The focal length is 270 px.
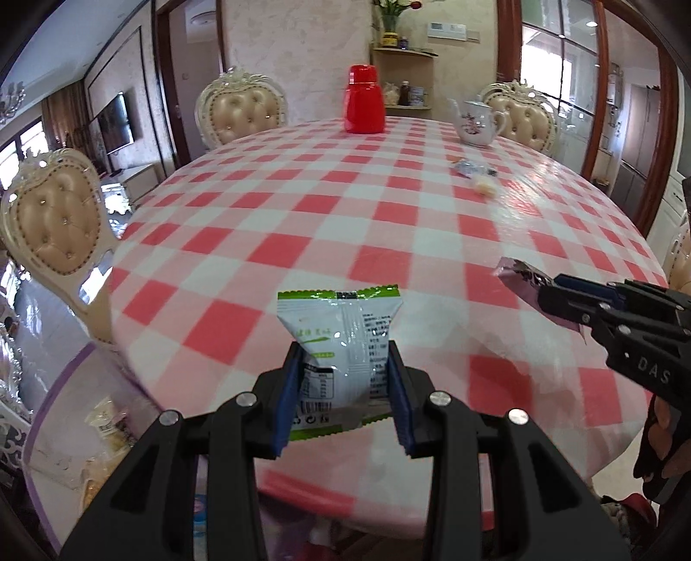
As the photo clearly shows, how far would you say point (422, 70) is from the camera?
1.19 meters

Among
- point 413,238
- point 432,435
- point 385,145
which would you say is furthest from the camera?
point 385,145

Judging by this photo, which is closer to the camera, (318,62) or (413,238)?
(413,238)

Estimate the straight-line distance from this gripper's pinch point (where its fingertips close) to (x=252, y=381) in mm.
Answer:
84

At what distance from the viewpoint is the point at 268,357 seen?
18.6 centimetres

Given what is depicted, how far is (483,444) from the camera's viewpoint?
0.06m

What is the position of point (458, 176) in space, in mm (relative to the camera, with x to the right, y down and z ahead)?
(222, -210, 457)

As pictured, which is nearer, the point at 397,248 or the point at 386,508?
the point at 386,508

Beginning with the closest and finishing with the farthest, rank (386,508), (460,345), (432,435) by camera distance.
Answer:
(432,435)
(386,508)
(460,345)

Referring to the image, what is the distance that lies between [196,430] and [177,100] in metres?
2.91

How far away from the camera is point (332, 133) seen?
29.48 inches

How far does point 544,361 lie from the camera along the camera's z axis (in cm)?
16.7

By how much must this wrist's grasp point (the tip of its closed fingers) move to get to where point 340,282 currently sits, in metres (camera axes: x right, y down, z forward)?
(-0.003, -0.036, 0.113)

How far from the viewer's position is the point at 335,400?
0.10 metres

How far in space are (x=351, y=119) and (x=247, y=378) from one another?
0.80m

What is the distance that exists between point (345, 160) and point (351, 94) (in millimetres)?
348

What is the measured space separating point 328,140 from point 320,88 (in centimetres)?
93.1

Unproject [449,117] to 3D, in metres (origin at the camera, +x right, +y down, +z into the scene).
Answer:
(0.673, -1.067, 1.364)

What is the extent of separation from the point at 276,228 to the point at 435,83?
1.65 metres

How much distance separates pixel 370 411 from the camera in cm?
10.8

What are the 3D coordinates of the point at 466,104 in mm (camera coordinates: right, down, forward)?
(373, -551, 613)

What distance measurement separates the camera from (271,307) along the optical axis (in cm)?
22.3

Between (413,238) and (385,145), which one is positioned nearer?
(413,238)

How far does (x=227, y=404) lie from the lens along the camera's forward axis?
7.4cm

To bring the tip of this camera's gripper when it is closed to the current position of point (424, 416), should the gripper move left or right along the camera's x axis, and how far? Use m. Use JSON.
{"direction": "right", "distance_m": 0.025}

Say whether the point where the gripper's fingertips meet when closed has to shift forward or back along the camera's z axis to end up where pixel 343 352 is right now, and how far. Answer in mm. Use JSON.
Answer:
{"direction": "back", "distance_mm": 24}

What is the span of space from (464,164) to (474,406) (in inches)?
18.21
